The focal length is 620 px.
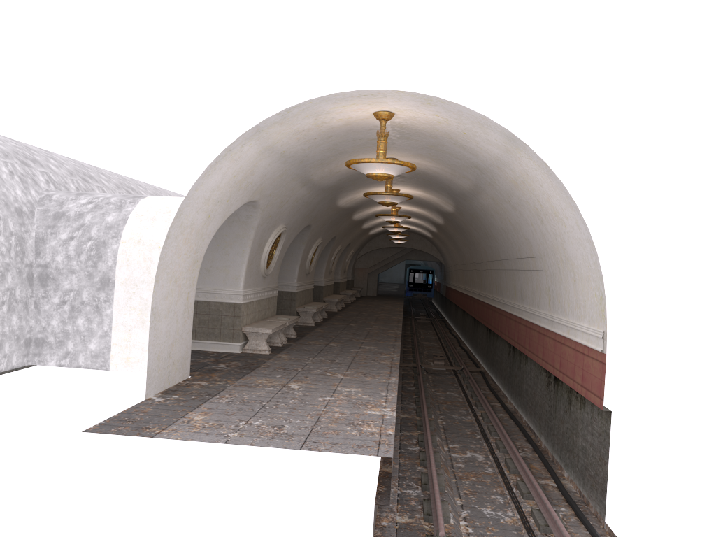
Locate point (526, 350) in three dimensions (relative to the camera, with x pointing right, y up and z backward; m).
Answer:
(3.28, -1.60, -12.05)

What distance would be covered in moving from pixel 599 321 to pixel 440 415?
5801 mm

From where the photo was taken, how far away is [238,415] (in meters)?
7.28

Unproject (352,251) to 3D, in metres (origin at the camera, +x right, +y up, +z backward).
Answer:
(-0.30, 0.87, -31.39)

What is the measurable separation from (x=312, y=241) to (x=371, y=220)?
7.58 m

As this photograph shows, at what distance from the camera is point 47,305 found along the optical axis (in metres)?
9.63

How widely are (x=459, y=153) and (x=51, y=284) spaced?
679cm

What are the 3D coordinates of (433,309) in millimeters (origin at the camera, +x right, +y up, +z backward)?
(5486, -2986, -45259)

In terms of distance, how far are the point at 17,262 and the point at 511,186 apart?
7.59 meters

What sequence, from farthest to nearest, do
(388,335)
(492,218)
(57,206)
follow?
(388,335) → (492,218) → (57,206)

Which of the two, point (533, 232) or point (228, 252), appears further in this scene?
point (228, 252)

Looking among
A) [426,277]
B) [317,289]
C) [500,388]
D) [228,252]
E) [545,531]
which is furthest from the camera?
[426,277]

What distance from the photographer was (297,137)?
9.10 meters

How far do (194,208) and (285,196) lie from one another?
3.97 meters

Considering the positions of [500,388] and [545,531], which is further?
[500,388]

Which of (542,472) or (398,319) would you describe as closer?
(542,472)

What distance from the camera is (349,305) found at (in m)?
28.1

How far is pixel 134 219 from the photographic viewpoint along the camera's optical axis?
32.4 feet

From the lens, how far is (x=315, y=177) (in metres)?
12.4

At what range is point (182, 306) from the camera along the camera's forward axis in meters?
8.89

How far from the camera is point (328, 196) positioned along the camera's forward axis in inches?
594

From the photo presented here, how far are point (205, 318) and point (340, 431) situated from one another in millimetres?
6085

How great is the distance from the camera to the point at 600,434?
7.70 meters
